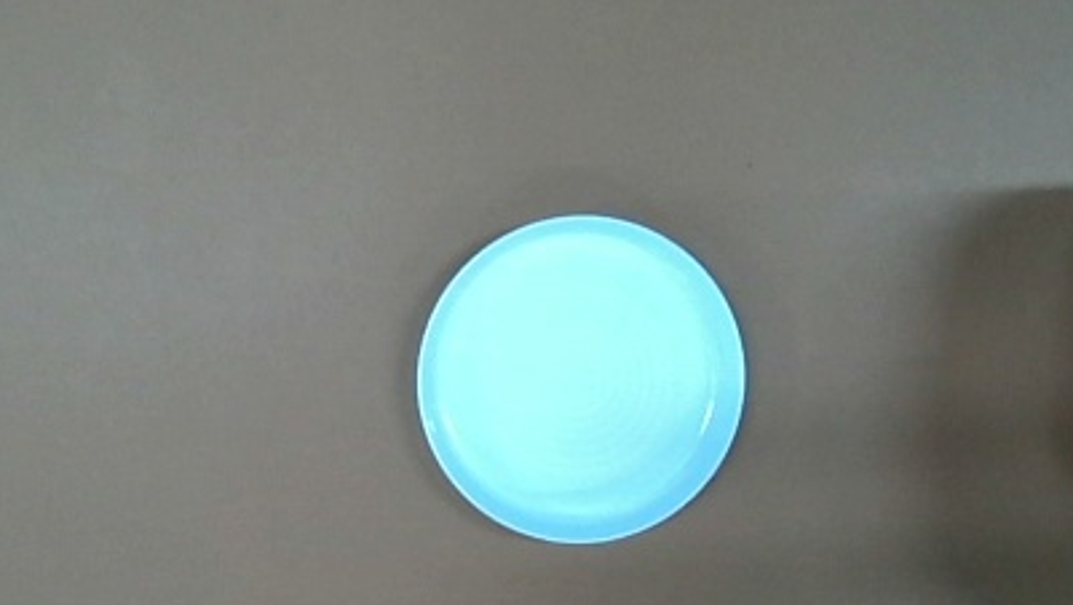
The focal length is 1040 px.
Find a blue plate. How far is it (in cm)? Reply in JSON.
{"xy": [581, 354], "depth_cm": 60.1}
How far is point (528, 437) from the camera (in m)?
0.608
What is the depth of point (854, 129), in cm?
58.9
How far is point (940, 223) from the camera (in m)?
0.596
